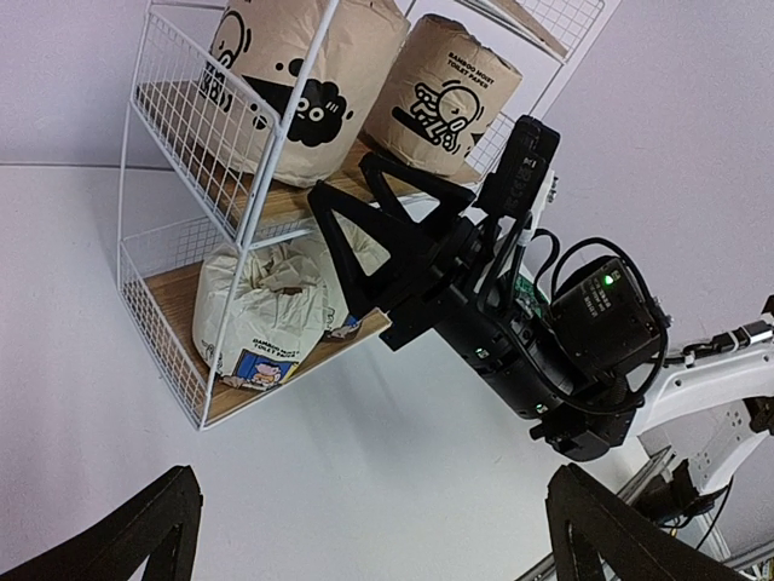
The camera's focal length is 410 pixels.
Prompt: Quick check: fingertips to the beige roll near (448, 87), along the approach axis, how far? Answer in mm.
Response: 266 millimeters

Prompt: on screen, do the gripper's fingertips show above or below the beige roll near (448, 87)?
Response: below

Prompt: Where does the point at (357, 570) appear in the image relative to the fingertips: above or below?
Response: below

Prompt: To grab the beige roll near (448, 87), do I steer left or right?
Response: right

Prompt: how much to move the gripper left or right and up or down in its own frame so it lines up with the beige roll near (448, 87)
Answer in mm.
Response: right: 55 millimeters, up: 100 millimeters

